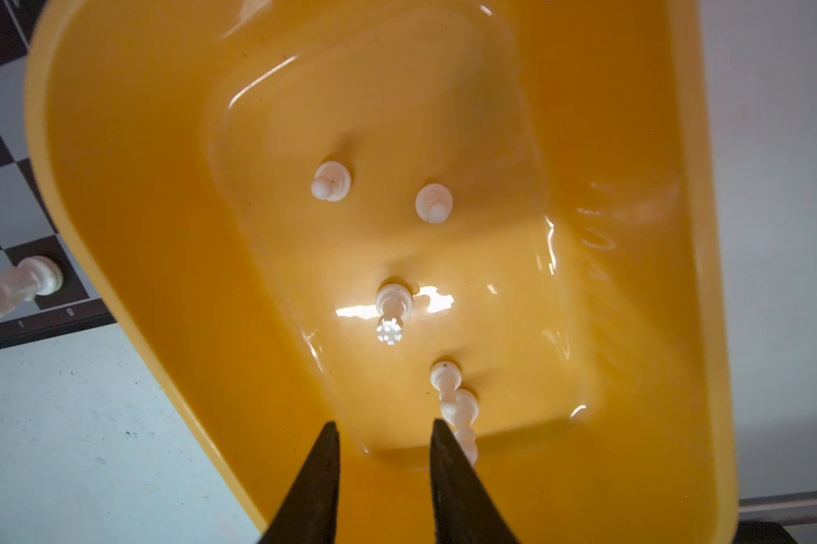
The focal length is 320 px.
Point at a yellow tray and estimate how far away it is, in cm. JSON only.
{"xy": [514, 84], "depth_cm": 12.4}
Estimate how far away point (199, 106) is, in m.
0.130
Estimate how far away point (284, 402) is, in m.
0.151
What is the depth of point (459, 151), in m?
0.134
